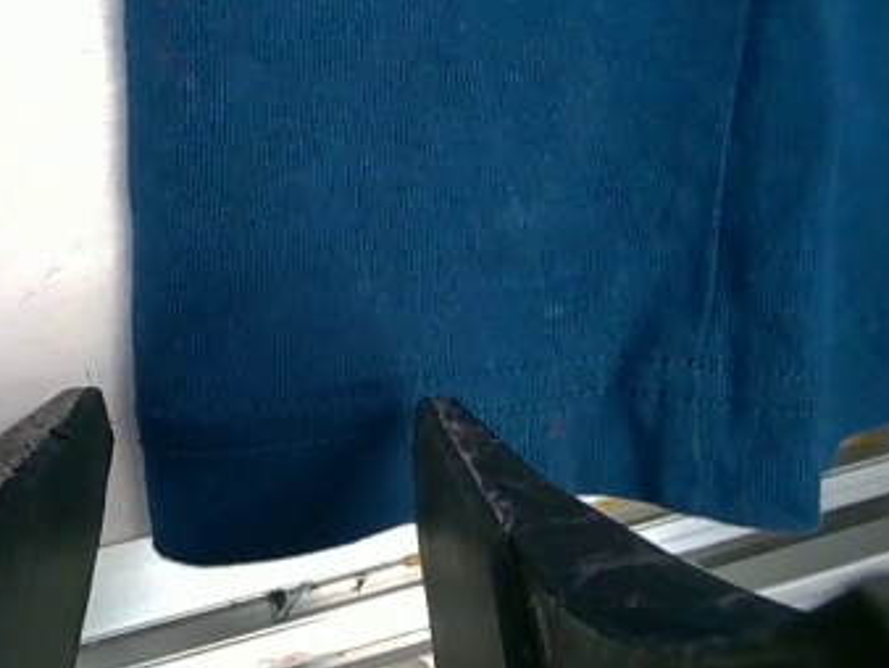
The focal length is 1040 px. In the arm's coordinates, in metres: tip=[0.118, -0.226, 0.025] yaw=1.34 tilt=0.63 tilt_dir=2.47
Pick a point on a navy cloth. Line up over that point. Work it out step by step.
Navy cloth: at (643, 48)
Where the gripper would land: (242, 396)
Offset right in the picture ~ 0.060 m
Offset up in the picture ~ 0.050 m
Picture right, in the arm's axes = (cos(yaw), sin(yaw)) = (cos(1.34), sin(1.34)) = (0.229, 0.973)
Picture up, in the arm's axes = (-sin(yaw), cos(yaw)) = (-0.973, 0.229)
Move = offset right * picture right + offset up * picture up = 0.060 * (0.229, 0.973) + 0.050 * (-0.973, 0.229) = (-0.035, 0.070) m
New position = tip + move = (0.118, -0.226) + (-0.035, 0.070) = (0.083, -0.156) m
Length of the move = sqrt((-0.035)**2 + 0.070**2) = 0.078 m
Lined up before the move (within 0.02 m)? 0.078 >= 0.02, so no
